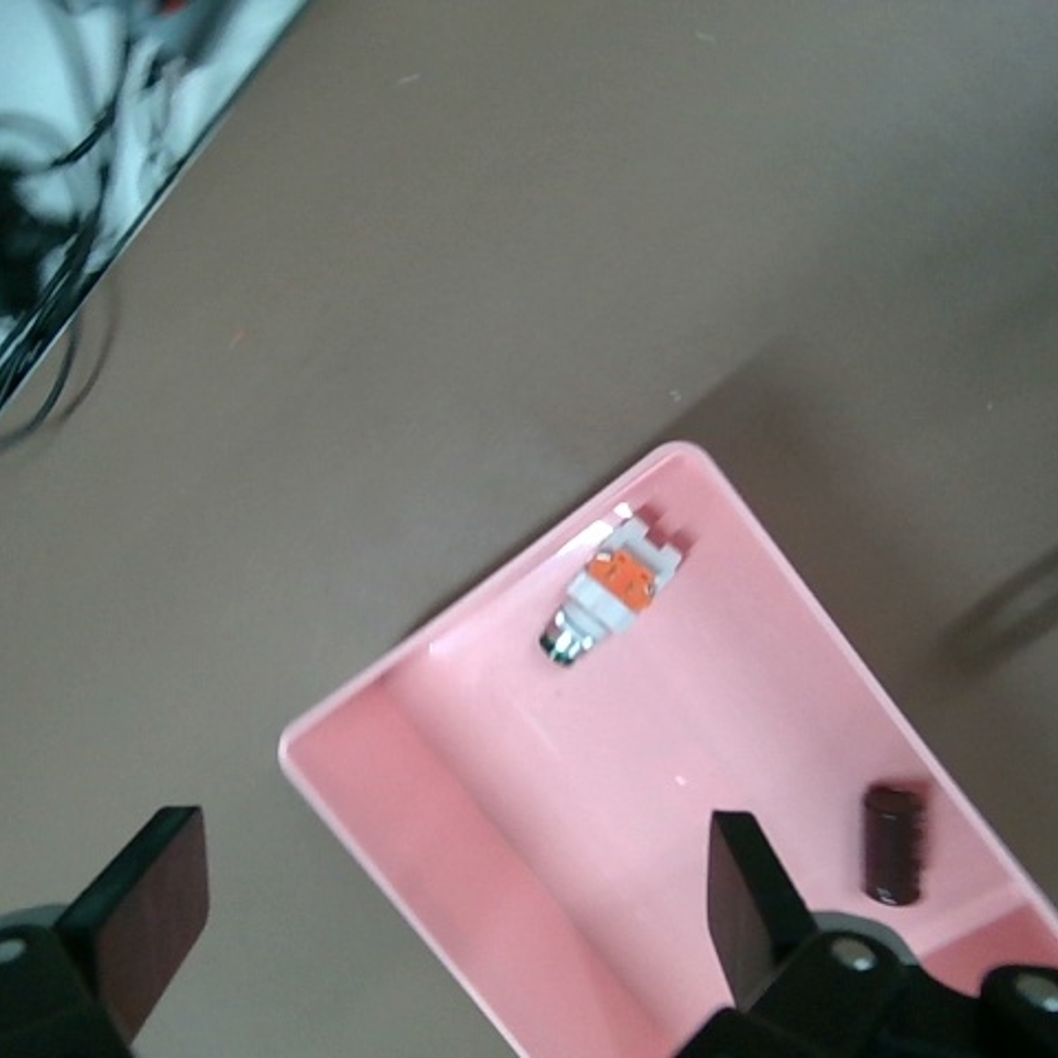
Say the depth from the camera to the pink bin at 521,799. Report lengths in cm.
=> 48.8 centimetres
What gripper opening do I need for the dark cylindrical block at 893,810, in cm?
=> 2.8 centimetres
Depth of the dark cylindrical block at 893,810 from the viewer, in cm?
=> 43.0 centimetres
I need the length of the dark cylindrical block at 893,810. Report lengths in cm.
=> 6.0 centimetres
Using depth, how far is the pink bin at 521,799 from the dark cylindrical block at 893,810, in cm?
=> 19.7 centimetres
